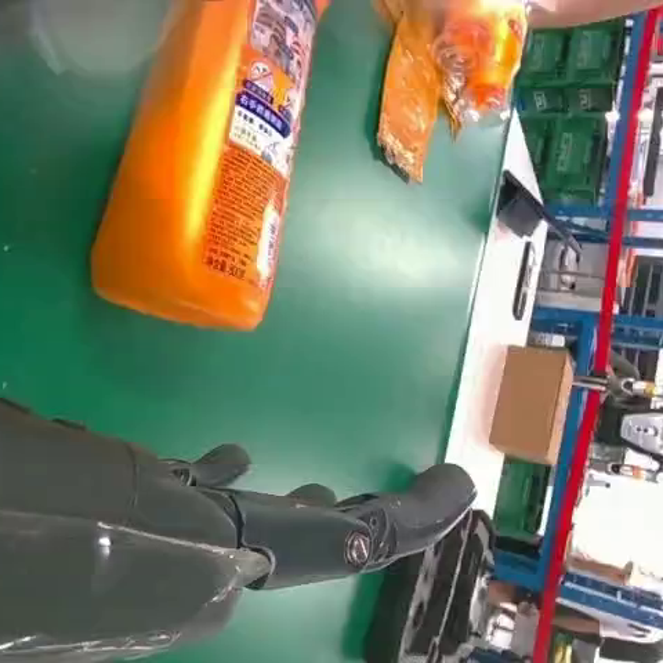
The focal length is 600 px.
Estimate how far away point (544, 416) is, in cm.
119.7
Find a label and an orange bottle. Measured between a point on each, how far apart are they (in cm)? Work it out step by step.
Label: at (247, 207), depth ~ 27.7 cm
Orange bottle: at (191, 228), depth ~ 25.8 cm
Offset across the image ~ 2.6 cm
Depth offset = 27.7 - 25.8 = 1.9 cm
Distance = sqrt(offset across the image**2 + depth offset**2) = sqrt(2.6**2 + 1.9**2) = 3.2 cm
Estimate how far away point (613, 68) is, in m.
2.614
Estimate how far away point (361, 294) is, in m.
0.567
